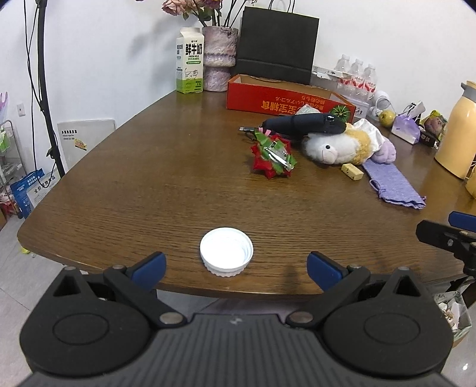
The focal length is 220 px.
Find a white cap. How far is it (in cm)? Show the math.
Pixel: (226, 252)
Edge pixels: (199, 252), (253, 252)
Apparent size = 253 - 199 = 54 px
Actual size: about 4.1 cm
Distance from the camera = focal length * actual size / apparent size = 220 * 4.1 / 54 = 16.7 cm
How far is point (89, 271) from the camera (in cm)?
15.5
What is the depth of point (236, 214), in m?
0.225
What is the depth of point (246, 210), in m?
0.231
